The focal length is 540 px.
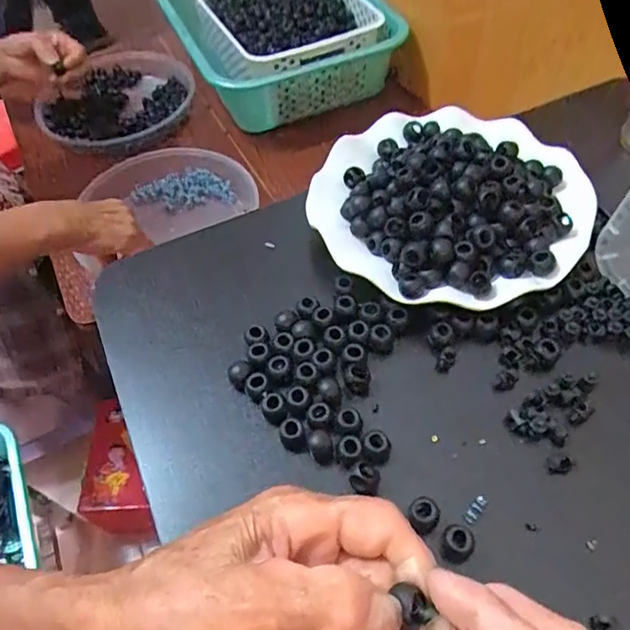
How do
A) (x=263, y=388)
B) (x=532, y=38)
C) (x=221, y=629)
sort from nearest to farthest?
1. (x=221, y=629)
2. (x=263, y=388)
3. (x=532, y=38)

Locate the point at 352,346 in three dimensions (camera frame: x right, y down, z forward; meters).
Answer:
(0.022, 0.018, 0.317)

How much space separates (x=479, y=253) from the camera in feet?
1.061

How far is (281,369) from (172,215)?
451 millimetres

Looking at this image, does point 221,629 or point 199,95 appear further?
point 199,95

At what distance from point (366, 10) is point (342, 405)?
620 mm

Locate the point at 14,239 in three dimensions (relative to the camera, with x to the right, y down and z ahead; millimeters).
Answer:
(-286, -72, 519)

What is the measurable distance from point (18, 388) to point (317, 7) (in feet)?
2.347

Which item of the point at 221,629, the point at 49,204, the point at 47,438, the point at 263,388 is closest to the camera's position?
the point at 221,629

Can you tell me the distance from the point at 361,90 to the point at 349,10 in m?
0.100

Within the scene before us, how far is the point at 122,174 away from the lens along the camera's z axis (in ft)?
2.264

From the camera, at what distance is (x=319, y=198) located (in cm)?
36.5

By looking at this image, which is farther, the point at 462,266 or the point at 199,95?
the point at 199,95

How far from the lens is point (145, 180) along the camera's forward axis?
73.1cm

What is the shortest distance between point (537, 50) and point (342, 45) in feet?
0.806

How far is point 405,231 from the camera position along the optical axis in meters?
0.336

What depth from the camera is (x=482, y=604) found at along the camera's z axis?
181mm

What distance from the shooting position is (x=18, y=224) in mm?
521

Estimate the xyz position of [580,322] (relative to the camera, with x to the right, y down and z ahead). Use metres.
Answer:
(0.157, 0.004, 0.323)

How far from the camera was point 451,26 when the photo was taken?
0.692 metres

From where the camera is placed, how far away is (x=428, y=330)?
0.324 m

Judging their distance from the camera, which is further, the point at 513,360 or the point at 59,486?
the point at 59,486

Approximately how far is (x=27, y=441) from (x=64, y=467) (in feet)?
0.330
